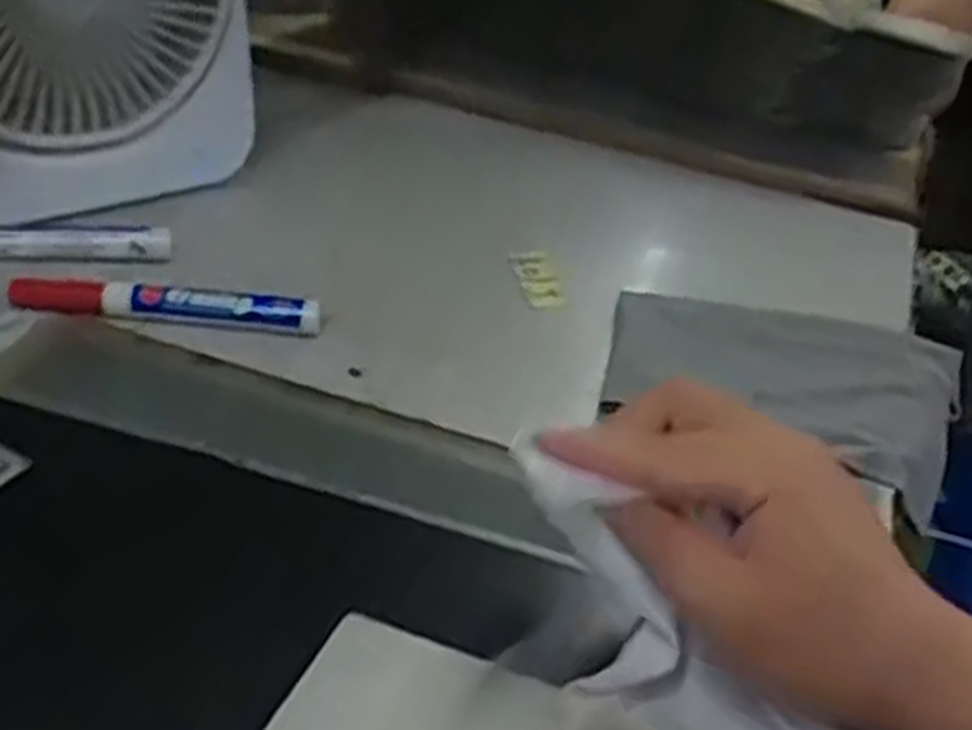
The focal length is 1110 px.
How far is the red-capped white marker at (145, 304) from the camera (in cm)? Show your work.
Edge pixels: (8, 288), (321, 318)
Real size across the line of sight: about 14.7 cm
Size in pixels = sqrt((321 - 8)^2 + (318 - 288)^2) = 314 px
Distance = focal length * real size / size in pixels = 1110 * 14.7 / 314 = 52.0 cm
